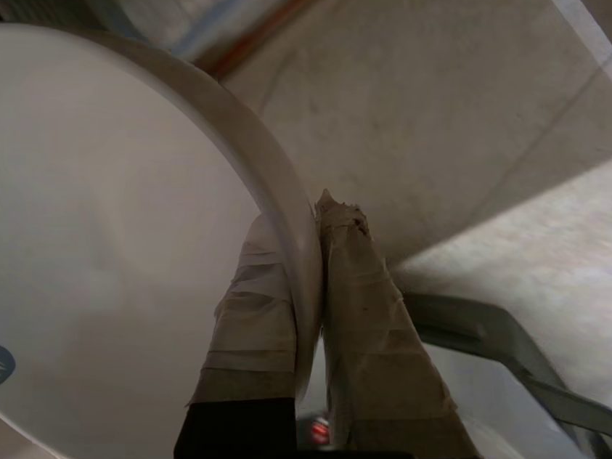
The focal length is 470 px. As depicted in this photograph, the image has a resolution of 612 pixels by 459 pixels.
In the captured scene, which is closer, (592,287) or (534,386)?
(534,386)

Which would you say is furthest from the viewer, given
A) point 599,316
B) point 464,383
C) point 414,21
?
point 599,316

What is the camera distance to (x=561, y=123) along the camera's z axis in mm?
600

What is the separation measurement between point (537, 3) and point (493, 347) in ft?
1.268

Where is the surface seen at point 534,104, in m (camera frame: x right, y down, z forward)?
(0.278, -0.152, 0.597)

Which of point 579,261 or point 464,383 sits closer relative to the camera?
point 464,383

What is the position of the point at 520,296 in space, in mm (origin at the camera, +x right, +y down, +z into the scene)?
(308, 98, 698)

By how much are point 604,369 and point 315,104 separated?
0.572m

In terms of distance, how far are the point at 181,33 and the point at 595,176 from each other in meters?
0.535

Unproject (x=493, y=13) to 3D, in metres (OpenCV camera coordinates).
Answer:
(0.215, -0.250, 0.563)

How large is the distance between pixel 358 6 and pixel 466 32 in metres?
0.133

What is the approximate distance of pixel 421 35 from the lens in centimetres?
58.7

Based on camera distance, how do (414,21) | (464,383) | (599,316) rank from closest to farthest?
(464,383) → (414,21) → (599,316)

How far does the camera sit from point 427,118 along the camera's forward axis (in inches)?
24.65

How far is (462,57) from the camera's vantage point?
58.8 centimetres

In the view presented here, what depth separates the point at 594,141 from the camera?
601 mm

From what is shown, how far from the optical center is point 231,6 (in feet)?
1.105

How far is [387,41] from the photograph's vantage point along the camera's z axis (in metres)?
0.596

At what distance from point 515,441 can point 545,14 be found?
47.3 centimetres

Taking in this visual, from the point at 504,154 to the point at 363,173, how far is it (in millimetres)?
182

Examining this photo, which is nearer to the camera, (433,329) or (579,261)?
(433,329)

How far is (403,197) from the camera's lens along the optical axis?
26.61 inches

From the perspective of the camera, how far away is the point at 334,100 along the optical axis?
63.9 centimetres
